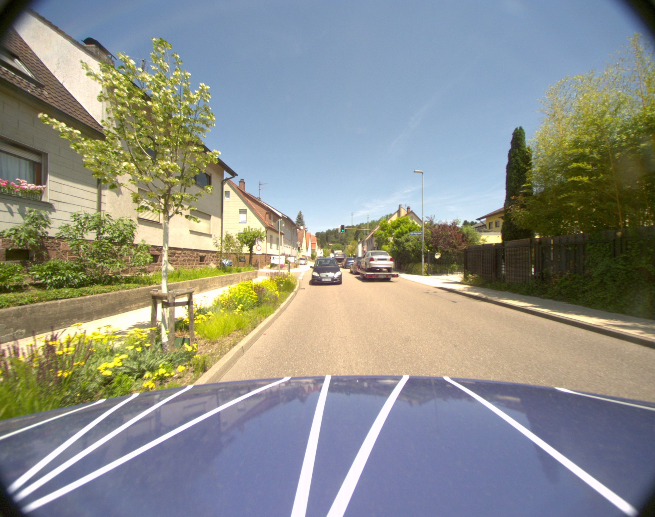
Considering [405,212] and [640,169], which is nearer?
[640,169]

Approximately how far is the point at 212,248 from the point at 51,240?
8.50m

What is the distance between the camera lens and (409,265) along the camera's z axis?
21561mm

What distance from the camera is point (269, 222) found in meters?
27.7

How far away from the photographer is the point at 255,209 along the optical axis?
90.7 ft

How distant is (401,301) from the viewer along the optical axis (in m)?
8.53

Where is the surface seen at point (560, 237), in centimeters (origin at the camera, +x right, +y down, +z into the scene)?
(728, -75, 723)

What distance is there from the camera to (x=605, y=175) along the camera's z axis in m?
6.01

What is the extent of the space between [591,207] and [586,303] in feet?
8.57

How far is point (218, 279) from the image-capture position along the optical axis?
10.8m

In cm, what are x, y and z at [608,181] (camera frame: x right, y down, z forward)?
(666, -189, 548)

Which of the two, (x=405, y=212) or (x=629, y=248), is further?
(x=405, y=212)

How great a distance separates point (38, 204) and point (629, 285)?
1528cm

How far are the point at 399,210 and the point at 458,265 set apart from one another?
116 ft

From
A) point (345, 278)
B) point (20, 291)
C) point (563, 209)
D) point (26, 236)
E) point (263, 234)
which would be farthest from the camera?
point (263, 234)

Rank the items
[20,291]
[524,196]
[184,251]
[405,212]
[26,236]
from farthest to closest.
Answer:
[405,212]
[184,251]
[524,196]
[26,236]
[20,291]

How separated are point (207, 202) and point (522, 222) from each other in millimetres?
9532

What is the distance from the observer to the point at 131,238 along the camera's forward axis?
7.37 metres

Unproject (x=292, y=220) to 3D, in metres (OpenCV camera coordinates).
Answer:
(-5.96, -6.72, 38.11)

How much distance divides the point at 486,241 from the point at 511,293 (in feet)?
34.5

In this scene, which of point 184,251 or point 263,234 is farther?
point 263,234

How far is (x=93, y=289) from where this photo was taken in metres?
6.56

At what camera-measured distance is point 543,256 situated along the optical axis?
25.1 ft
